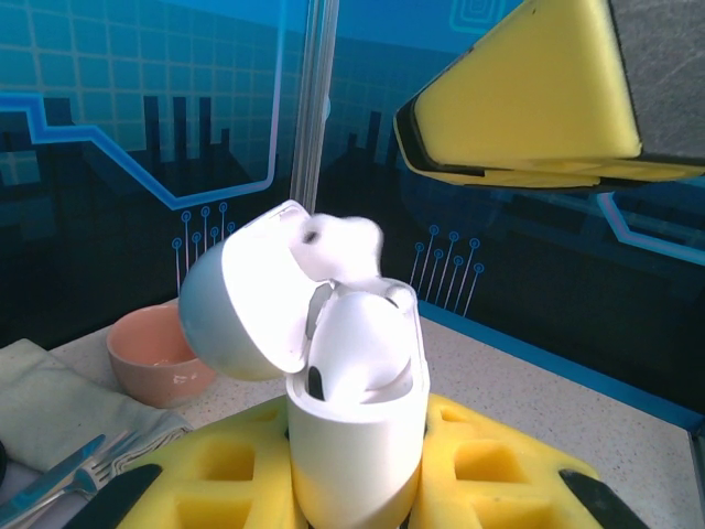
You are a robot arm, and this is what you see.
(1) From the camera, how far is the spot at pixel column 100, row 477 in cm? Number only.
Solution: 35.5
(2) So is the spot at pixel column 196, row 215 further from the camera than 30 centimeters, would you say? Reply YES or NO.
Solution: YES
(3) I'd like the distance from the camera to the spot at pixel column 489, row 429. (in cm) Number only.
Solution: 7.3
